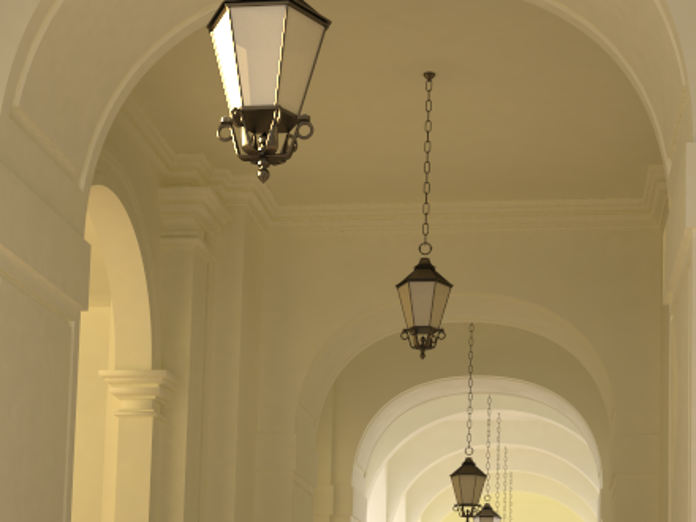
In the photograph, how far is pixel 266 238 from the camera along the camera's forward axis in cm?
1635

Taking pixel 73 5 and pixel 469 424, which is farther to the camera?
pixel 469 424

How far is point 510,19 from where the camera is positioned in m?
11.7

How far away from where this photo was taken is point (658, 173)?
1465 cm

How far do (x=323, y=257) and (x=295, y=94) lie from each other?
1050 centimetres

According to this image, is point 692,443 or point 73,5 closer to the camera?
point 692,443

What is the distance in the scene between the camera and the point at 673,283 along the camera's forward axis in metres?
7.85

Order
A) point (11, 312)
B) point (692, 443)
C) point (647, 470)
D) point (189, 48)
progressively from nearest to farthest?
point (692, 443) → point (11, 312) → point (189, 48) → point (647, 470)

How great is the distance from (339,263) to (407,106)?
3121 millimetres

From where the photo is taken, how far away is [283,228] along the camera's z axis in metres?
16.3

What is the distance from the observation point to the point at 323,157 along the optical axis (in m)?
14.7

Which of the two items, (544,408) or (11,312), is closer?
(11,312)

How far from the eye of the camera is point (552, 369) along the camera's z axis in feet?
65.4

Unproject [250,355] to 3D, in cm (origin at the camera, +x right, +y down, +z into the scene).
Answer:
(-108, 104, 1547)

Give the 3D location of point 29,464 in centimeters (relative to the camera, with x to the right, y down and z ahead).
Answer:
(-181, 114, 779)

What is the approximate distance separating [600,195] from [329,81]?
402 cm

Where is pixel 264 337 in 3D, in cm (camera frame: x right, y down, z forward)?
(-95, 88, 1599)

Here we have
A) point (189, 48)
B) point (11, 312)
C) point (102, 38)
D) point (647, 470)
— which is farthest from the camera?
point (647, 470)

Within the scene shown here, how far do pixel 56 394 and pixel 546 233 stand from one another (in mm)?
8625

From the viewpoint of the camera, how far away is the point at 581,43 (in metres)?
12.1

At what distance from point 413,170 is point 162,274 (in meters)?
2.86

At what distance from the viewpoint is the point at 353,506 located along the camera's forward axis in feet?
65.0

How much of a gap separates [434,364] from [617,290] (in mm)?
5108
